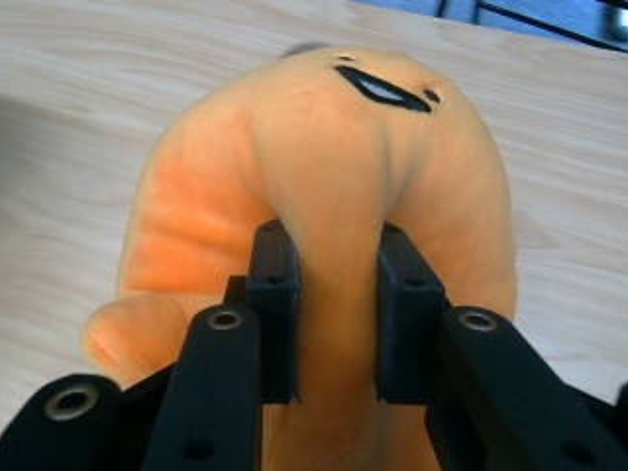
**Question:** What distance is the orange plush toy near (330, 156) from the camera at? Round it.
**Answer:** ~11 centimeters

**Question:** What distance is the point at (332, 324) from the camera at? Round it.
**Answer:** ~10 centimeters

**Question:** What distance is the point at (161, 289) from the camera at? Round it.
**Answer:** ~14 centimeters

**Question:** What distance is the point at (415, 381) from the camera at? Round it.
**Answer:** ~9 centimeters

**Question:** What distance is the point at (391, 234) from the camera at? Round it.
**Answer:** ~12 centimeters

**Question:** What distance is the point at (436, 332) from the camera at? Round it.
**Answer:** ~8 centimeters

